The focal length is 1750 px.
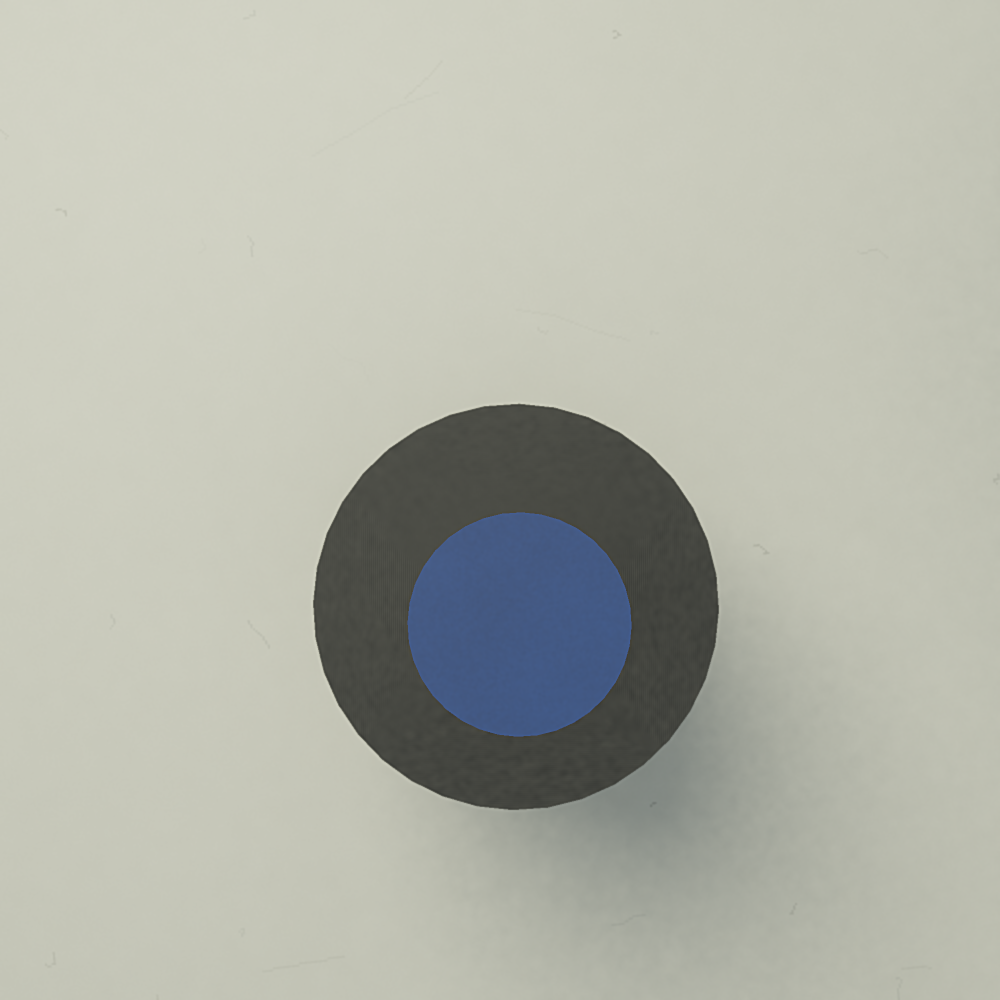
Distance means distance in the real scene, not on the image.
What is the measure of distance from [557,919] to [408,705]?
16.2cm

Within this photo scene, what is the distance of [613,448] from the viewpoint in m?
0.28

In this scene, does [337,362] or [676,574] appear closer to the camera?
[676,574]

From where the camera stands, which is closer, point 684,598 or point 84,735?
point 684,598

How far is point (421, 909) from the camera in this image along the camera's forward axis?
16.30 inches

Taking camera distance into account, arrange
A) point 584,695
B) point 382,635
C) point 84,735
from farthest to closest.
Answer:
point 84,735
point 382,635
point 584,695

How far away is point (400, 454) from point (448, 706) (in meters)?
0.06

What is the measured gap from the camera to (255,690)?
415 millimetres

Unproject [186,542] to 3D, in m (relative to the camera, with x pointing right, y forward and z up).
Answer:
(-0.074, 0.415, -0.010)

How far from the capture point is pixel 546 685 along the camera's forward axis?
235 mm

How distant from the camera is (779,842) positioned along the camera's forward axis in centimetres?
41.4

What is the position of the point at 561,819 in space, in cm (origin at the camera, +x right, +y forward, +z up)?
(1.5, 41.4, -7.5)

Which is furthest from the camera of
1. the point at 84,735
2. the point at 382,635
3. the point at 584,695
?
the point at 84,735

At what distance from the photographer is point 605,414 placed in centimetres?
41.6

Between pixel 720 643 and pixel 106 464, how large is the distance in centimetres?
15.1

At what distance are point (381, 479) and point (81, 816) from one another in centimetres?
17.1

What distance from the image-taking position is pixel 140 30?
418 millimetres

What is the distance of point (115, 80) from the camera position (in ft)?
1.37

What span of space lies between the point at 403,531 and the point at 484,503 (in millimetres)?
15

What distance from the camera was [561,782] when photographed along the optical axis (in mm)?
281

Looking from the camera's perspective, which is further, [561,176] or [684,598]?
[561,176]

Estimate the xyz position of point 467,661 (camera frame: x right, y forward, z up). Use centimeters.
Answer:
(-0.4, 23.5, -2.2)
